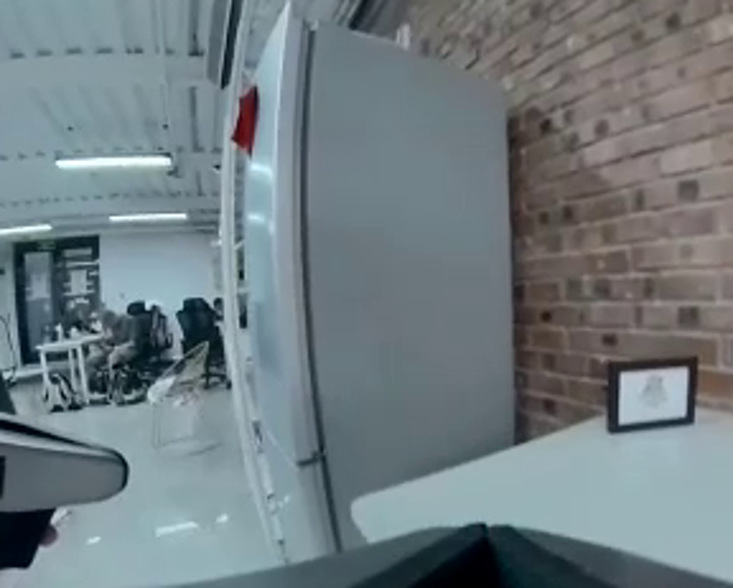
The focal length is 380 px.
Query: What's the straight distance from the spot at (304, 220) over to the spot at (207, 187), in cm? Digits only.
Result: 479.1
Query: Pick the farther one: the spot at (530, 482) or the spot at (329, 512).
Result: spot at (329, 512)
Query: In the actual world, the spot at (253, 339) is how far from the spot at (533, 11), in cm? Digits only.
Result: 114.4
